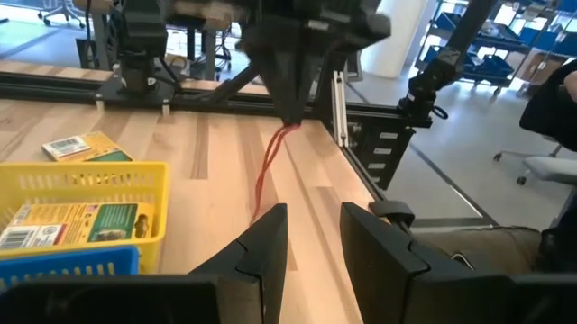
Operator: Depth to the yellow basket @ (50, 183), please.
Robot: 284 mm
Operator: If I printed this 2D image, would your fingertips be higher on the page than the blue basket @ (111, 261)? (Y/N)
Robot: Y
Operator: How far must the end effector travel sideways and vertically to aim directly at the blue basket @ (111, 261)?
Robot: left 143 mm, down 85 mm
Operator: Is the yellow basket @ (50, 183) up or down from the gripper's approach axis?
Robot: down
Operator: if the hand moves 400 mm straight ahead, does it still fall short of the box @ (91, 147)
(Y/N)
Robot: N
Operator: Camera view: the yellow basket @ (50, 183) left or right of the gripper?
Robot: left
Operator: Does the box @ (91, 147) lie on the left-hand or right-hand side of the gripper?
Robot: left
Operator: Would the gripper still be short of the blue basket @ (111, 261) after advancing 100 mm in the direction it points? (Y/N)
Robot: N
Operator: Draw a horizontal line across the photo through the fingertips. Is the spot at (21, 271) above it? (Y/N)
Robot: N
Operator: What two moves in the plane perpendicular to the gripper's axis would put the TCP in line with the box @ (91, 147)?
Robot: left 282 mm, down 56 mm
